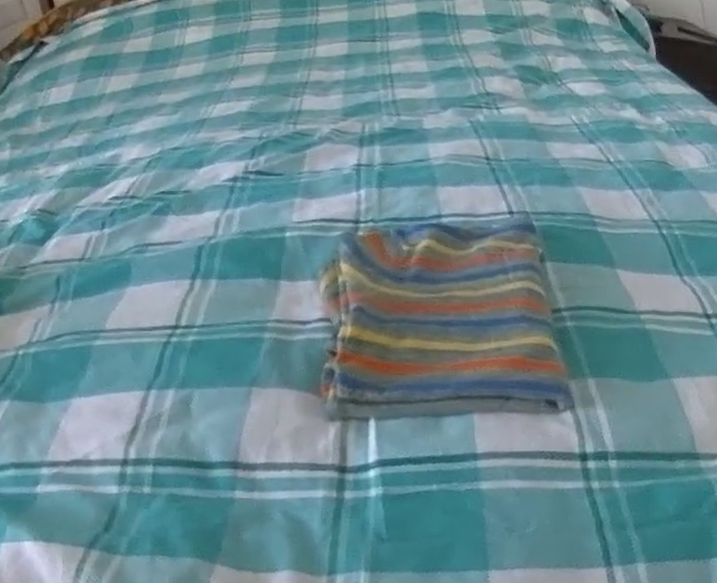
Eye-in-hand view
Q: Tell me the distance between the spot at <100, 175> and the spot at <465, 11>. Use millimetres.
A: 1019
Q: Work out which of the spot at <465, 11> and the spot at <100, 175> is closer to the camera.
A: spot at <100, 175>
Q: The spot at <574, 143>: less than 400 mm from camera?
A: no
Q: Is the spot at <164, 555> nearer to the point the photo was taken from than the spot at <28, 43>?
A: yes
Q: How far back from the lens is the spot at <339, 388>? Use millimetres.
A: 491
